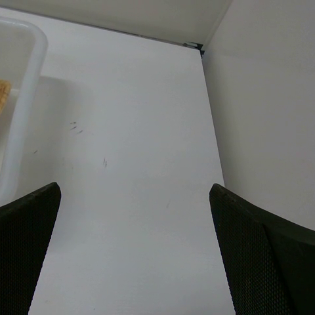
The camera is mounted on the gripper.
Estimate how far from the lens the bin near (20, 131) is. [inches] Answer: 11.7in
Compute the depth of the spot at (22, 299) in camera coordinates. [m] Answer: 0.101m
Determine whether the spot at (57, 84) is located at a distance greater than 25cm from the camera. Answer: Yes
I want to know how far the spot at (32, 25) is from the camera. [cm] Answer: 38.2cm
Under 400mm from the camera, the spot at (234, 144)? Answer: No
